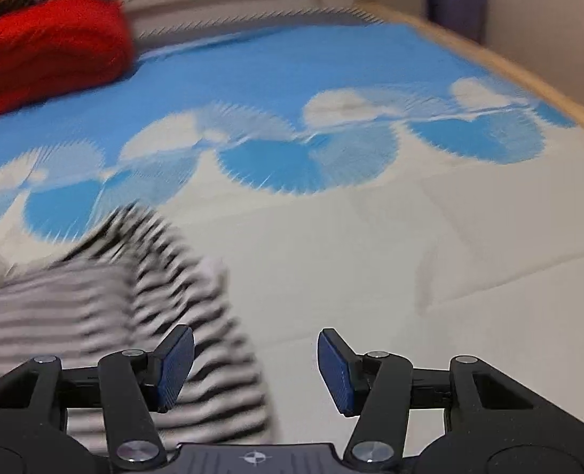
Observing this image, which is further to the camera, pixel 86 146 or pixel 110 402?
pixel 86 146

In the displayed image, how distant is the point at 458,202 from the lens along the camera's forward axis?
44.3 centimetres

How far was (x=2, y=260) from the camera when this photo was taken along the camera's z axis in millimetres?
400

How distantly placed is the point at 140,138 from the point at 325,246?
387 mm

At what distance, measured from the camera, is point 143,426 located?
6.2 centimetres

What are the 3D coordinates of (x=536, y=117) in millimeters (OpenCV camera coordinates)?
(446, -215, 603)

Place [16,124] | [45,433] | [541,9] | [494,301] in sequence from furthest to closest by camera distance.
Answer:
[541,9]
[16,124]
[494,301]
[45,433]

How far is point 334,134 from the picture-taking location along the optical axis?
0.57 meters

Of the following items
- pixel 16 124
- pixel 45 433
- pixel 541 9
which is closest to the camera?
pixel 45 433

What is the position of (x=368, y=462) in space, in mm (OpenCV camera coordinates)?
(13, 35, 55)

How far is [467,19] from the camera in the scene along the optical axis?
109.2 cm

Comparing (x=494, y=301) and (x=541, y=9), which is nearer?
(x=494, y=301)

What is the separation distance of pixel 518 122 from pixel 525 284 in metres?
0.38

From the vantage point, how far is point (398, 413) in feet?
0.23

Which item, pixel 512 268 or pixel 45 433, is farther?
pixel 512 268

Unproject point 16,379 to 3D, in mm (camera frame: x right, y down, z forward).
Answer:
(-63, 33, 72)

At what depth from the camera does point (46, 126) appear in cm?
70.4

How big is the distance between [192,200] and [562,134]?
1.999 ft

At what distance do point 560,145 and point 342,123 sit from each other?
37.0 centimetres

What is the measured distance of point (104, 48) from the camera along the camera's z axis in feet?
2.61

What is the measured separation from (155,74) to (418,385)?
0.95 meters

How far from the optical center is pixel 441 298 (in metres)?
0.34

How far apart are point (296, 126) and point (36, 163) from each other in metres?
0.45
